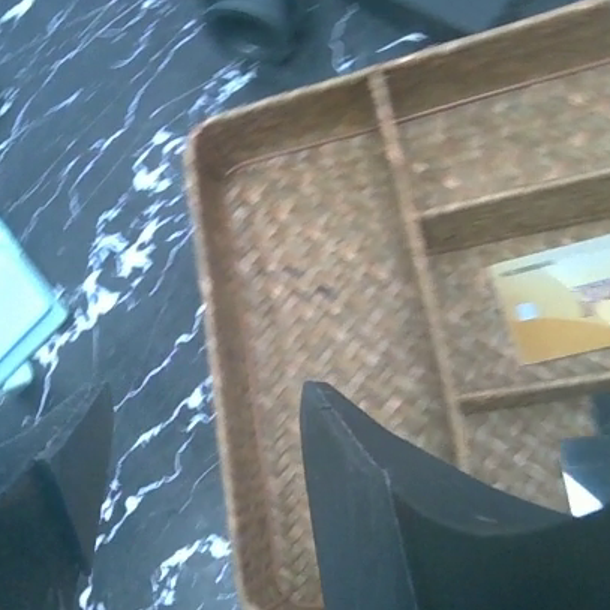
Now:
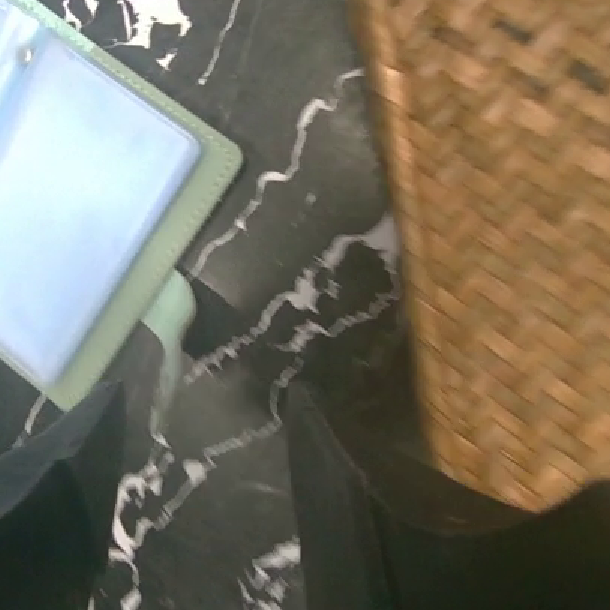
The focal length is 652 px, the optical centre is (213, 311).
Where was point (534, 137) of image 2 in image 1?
[304, 319]
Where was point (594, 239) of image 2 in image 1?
[333, 366]
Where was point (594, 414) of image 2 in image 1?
hidden
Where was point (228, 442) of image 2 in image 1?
[151, 484]
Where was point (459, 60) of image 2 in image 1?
[270, 284]
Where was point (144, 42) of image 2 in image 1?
[127, 272]
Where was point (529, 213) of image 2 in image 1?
[303, 355]
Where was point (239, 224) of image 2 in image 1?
[165, 361]
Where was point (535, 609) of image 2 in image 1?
on the gripper
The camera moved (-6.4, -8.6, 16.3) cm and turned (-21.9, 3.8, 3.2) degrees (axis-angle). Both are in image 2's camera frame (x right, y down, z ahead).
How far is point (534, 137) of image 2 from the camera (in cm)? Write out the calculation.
In image 1: (304, 319)
Lens distortion: small
With the camera's turn undone = (304, 319) rotated by (21.9, -3.8, -3.2) degrees = (258, 55)
Parallax in x = 258 - 534 = -276 px
Pixels from centre = 258 - 213 = 45 px
Depth = (focal length · move right - pixels from centre · move ahead) / parallax = (652 · (-6.4) - 45 · 16.3) / (-276) = (-4172.8 - 733.5) / (-276) = -4906.3 / (-276) = 17.8 cm
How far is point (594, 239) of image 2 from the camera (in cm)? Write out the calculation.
In image 1: (333, 366)
Lens distortion: small
With the camera's turn undone = (333, 366) rotated by (21.9, -3.8, -3.2) degrees = (288, 105)
Parallax in x = 288 - 594 = -306 px
Pixels from centre = 288 - 213 = 75 px
Depth = (focal length · move right - pixels from centre · move ahead) / parallax = (652 · (-6.4) - 75 · 16.3) / (-306) = (-4172.8 - 1222.5) / (-306) = -5395.3 / (-306) = 17.6 cm
